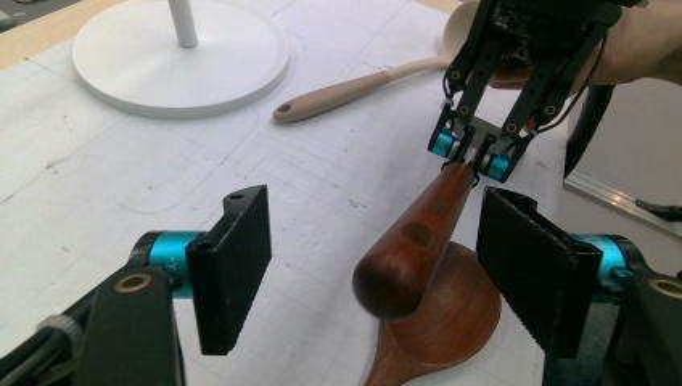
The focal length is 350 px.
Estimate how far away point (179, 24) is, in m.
0.337
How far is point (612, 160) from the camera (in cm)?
133.1
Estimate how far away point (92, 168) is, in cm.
26.9
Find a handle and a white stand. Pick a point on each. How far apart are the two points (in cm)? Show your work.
Handle: at (316, 102), depth ~ 32.7 cm
White stand: at (185, 74), depth ~ 33.1 cm
Offset in the image plane ~ 12.7 cm
Depth offset = 33.1 - 32.7 = 0.4 cm
Straight-line distance = sqrt(offset in the image plane**2 + depth offset**2) = sqrt(12.7**2 + 0.4**2) = 12.7 cm
